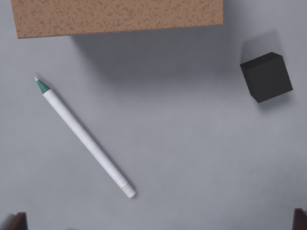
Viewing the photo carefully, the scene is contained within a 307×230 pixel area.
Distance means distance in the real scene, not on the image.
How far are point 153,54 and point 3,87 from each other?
0.12 metres

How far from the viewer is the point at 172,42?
9.82 inches

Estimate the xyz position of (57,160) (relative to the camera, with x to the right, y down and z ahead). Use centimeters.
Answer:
(-7.8, 3.7, 28.2)

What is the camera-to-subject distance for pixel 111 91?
0.26 meters

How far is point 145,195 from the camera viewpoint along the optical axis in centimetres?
28.7

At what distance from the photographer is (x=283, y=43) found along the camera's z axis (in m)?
0.24

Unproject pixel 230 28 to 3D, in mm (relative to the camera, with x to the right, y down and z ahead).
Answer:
(56, -63, 244)

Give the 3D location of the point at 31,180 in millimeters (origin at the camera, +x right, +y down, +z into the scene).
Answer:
(-101, 55, 289)

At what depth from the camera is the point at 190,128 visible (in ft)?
0.88

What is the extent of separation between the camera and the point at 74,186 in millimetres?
289

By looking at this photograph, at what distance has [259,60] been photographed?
0.780 ft

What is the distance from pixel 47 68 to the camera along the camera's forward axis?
0.26 meters

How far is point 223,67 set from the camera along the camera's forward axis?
25.3 centimetres
